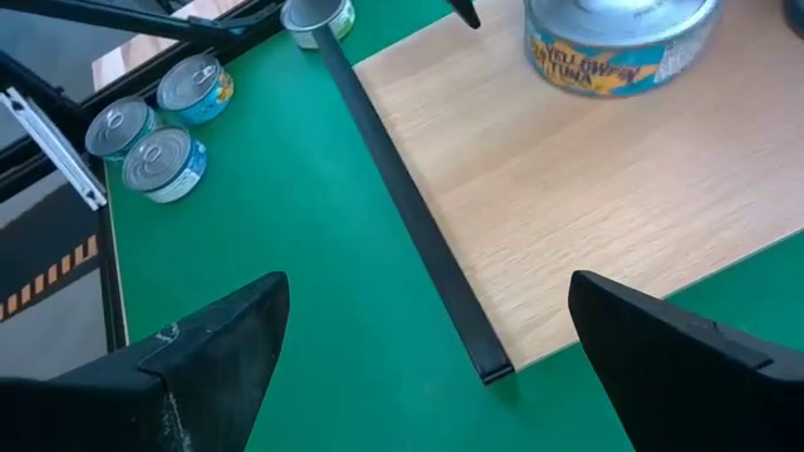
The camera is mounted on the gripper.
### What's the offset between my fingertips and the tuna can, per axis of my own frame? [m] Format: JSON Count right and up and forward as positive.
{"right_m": 0.081, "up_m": 0.068, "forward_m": 0.093}

